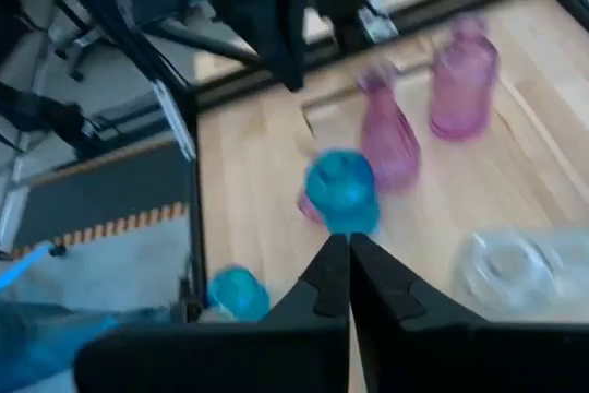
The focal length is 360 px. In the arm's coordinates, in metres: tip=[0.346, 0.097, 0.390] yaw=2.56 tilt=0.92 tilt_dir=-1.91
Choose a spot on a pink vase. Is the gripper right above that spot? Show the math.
Pink vase: at (391, 149)
Going straight down, the gripper lands at: (413, 361)
Offset right in the image ~ 0.013 m, ignoring height (the point only appears left of the landing spot because of the viewpoint)
Offset up in the image ~ 0.193 m
Image right, in the arm's axes = (cos(yaw), sin(yaw)) = (cos(2.56), sin(2.56)) = (-0.836, 0.549)
Image up, in the arm's axes = (-sin(yaw), cos(yaw)) = (-0.549, -0.836)
Move = offset right * image right + offset up * image up = 0.013 * (-0.836, 0.549) + 0.193 * (-0.549, -0.836) = (-0.117, -0.154) m
Target = tip + move = (0.346, 0.097) + (-0.117, -0.154) = (0.229, -0.057) m
Length of the move = sqrt((-0.117)**2 + (-0.154)**2) = 0.193 m
Lined up (within 0.02 m)? 0.193 >= 0.02, so no
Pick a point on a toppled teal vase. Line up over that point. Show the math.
Toppled teal vase: at (339, 183)
Going straight down, the gripper lands at: (413, 361)
Offset right in the image ~ -0.034 m
Offset up in the image ~ 0.128 m
Image right, in the arm's axes = (cos(yaw), sin(yaw)) = (cos(2.56), sin(2.56)) = (-0.836, 0.549)
Image up, in the arm's axes = (-sin(yaw), cos(yaw)) = (-0.549, -0.836)
Move = offset right * image right + offset up * image up = -0.034 * (-0.836, 0.549) + 0.128 * (-0.549, -0.836) = (-0.042, -0.126) m
Target = tip + move = (0.346, 0.097) + (-0.042, -0.126) = (0.304, -0.029) m
Length of the move = sqrt((-0.042)**2 + (-0.126)**2) = 0.133 m
Lined up before the move (within 0.02 m)? 0.133 >= 0.02, so no
